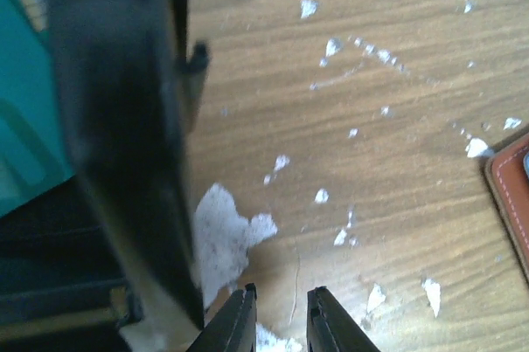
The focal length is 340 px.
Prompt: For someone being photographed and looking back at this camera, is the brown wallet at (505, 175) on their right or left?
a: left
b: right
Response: a

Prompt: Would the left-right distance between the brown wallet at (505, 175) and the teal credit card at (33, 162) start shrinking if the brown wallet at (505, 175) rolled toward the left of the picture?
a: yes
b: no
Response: a

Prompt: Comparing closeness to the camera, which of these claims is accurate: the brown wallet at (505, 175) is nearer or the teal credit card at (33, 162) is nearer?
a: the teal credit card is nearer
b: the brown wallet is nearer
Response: a

